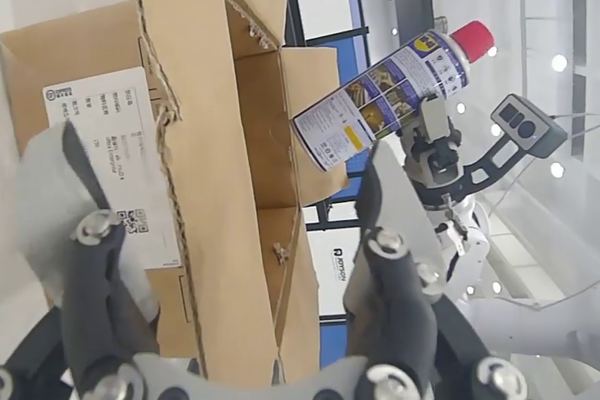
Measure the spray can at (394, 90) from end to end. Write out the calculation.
Real size ≈ 19.7 cm
Opposite edges: (306, 148), (488, 31)
Size in pixels = √((488 - 306)² + (148 - 31)²) = 216 px
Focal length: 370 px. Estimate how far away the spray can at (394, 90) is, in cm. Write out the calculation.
Depth = focal length × real size / size in pixels = 370 × 19.7 / 216 = 33.7 cm
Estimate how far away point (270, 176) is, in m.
0.486
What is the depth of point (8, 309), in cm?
21.6
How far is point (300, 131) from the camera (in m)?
0.361
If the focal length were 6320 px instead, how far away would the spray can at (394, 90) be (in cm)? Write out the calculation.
Depth = focal length × real size / size in pixels = 6320 × 19.7 / 216 = 576.4 cm
